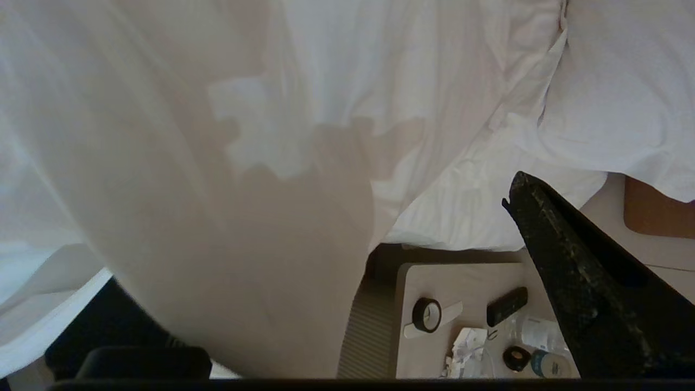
Of the remote at [506, 305] and the nightstand at [461, 277], which one is farther from the camera?
[A] the remote
[B] the nightstand
A
quick check: the small clock at [427, 313] or the bottle at [548, 363] closer to cam?
[A] the small clock
[B] the bottle
A
Which lies at the greater depth: the spot at [432, 19] or the spot at [475, 296]?
[A] the spot at [475, 296]
[B] the spot at [432, 19]
A
how much further back is the spot at [471, 354] compared to the spot at [196, 43]
[A] 22 cm
[B] 46 cm
B
Guess how far the spot at [460, 194] is from the lens.
[A] 52 cm
[B] 30 cm
[C] 88 cm
A
